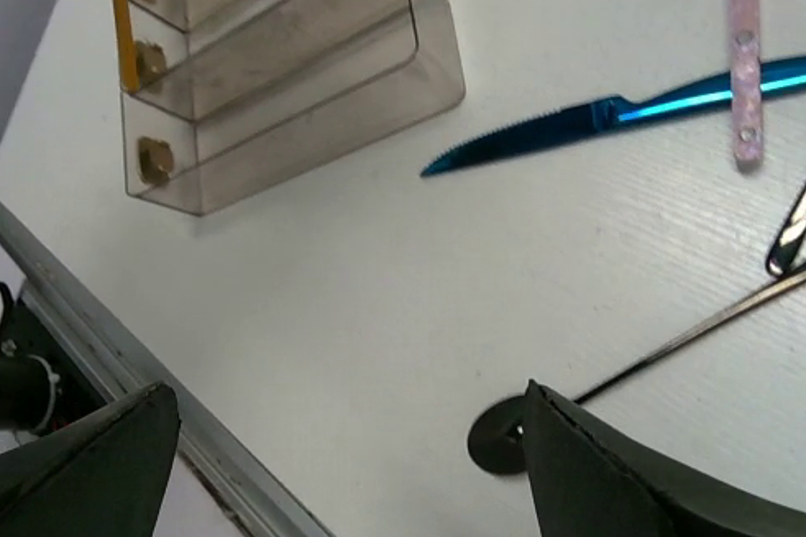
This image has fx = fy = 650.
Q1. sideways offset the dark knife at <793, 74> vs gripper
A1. My estimate is 7.6 inches right.

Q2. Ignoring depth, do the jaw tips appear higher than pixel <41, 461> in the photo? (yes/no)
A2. Yes.

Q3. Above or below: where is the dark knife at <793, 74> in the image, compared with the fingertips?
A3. In the image, the dark knife at <793, 74> is above the fingertips.

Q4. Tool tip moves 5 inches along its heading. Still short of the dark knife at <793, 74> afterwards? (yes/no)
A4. yes

